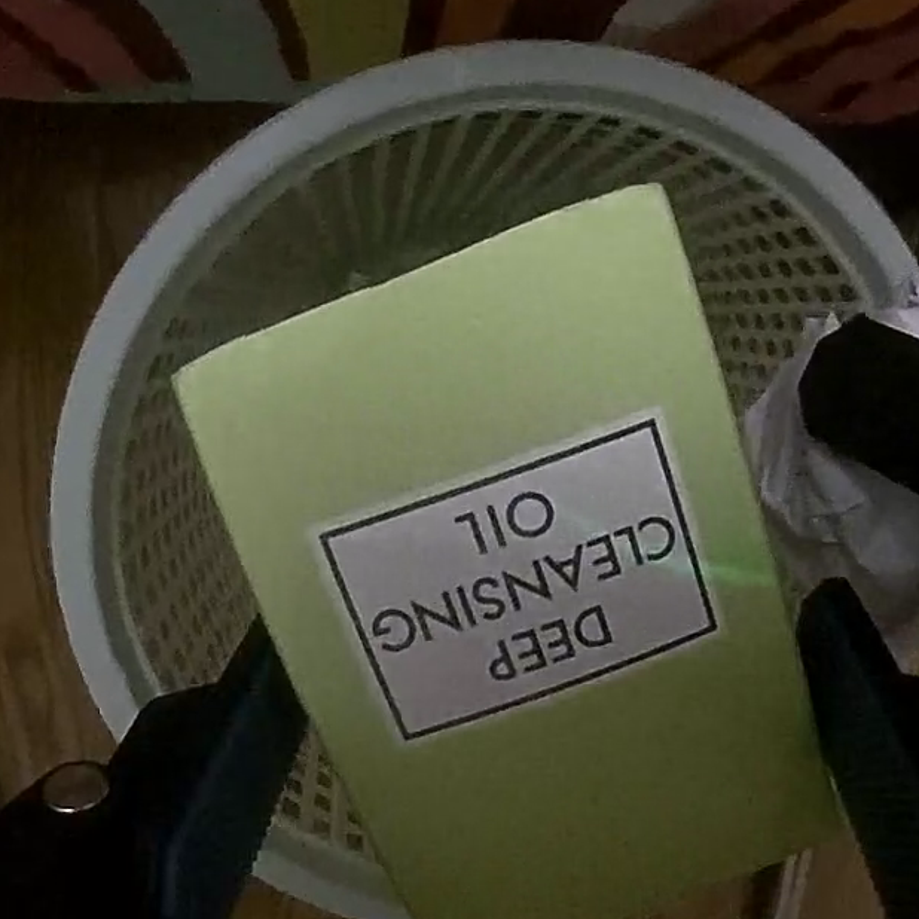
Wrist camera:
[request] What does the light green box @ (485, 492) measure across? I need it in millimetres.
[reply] 51 mm
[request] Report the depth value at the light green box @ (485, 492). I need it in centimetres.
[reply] 8.8 cm
